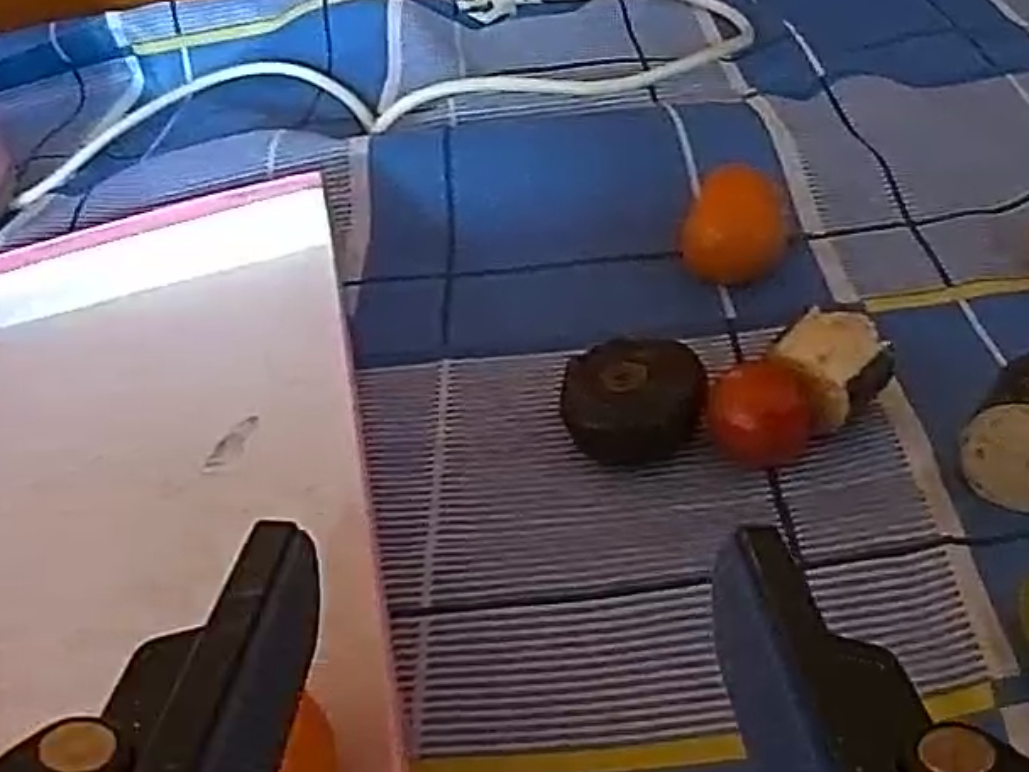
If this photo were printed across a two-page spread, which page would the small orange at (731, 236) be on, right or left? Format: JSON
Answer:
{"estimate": "right"}
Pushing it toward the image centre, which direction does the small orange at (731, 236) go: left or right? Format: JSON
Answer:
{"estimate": "left"}
